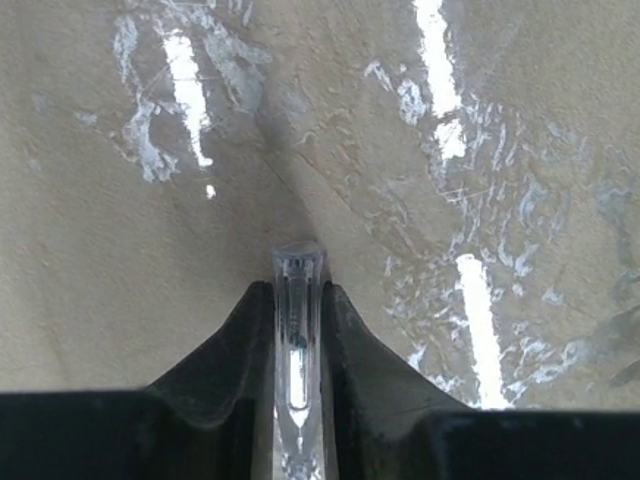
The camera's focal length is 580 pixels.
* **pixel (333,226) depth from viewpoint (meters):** 0.15
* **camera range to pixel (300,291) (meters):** 0.15
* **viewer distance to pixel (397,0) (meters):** 0.13
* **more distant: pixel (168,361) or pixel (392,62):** pixel (168,361)
